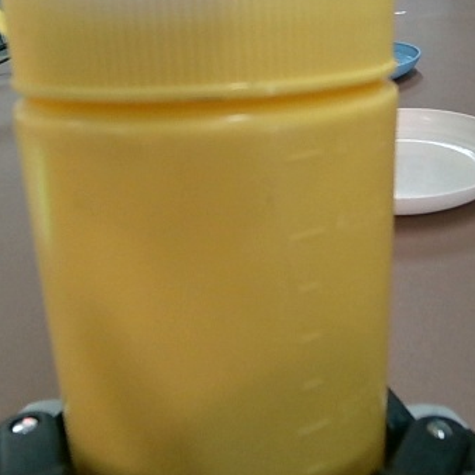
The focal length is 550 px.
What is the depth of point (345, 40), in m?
0.074
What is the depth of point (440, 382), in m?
0.264
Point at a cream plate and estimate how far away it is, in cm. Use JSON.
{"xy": [457, 158], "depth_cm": 47.8}
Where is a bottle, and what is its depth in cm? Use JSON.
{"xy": [211, 200], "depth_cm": 7.0}
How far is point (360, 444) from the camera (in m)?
0.102
